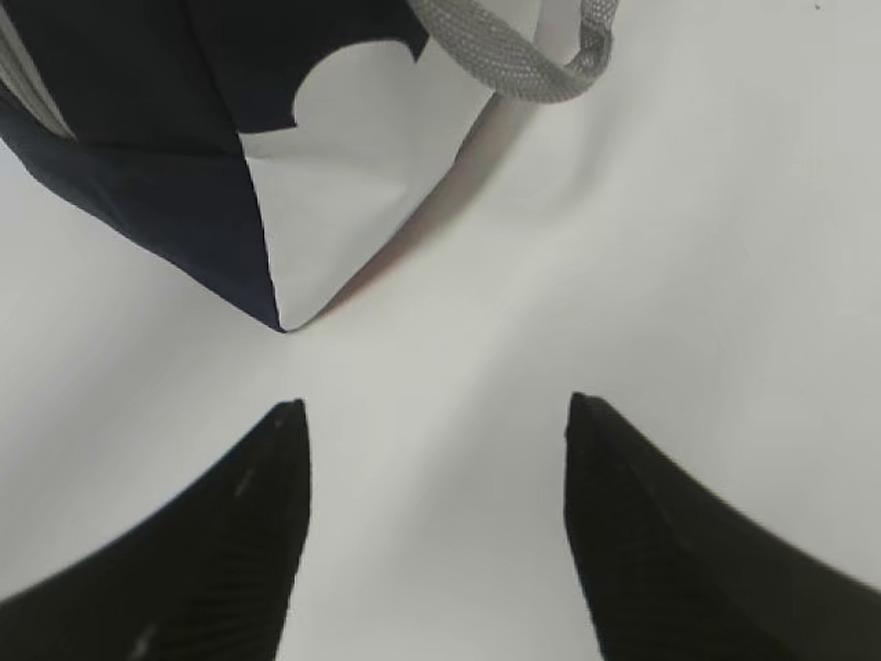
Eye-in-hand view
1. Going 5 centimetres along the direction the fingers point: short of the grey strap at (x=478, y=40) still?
yep
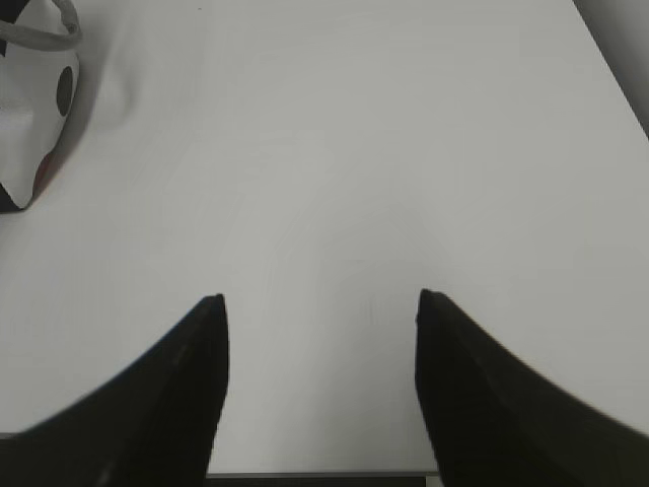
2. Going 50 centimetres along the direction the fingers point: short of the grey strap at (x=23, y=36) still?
nope
